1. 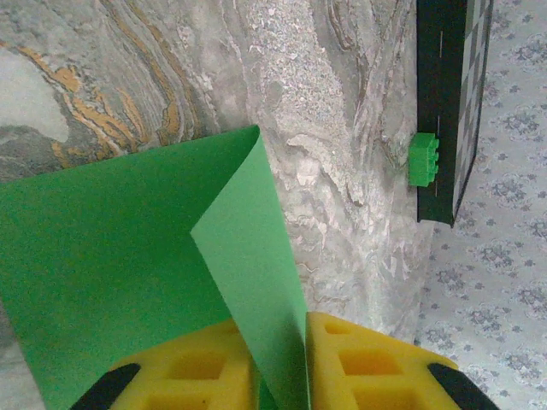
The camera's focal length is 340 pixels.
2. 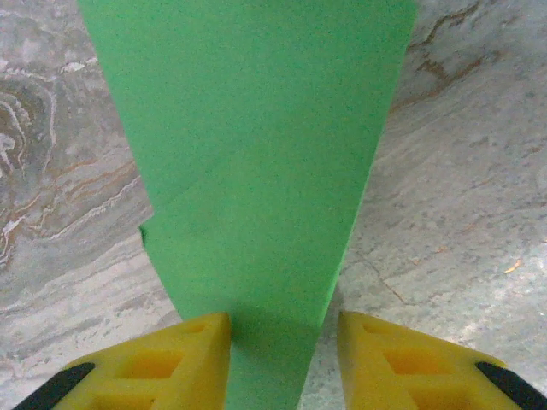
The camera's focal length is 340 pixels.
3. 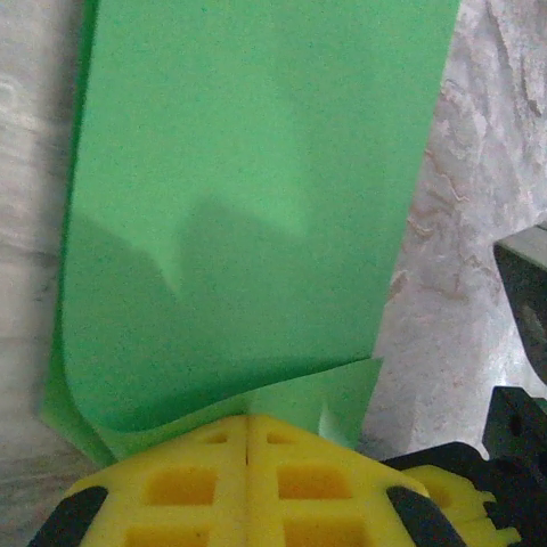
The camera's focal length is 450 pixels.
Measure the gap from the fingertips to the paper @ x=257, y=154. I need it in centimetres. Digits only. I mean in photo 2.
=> 5.5
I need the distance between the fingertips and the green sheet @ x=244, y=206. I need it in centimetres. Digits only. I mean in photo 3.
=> 4.9
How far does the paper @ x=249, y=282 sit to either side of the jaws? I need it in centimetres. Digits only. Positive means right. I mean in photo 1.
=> -0.7
